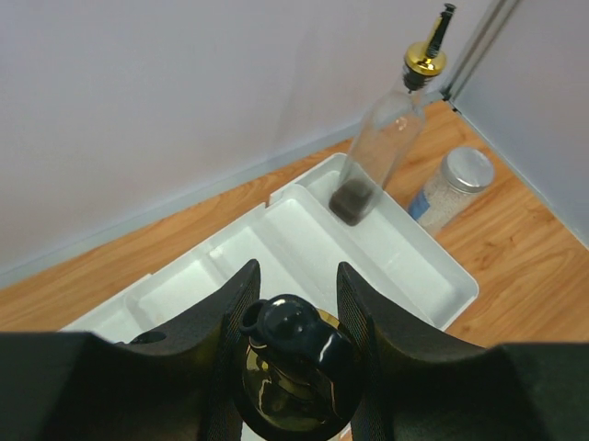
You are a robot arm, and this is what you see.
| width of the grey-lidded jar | 6 cm |
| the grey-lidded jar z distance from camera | 40 cm |
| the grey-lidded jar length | 11 cm |
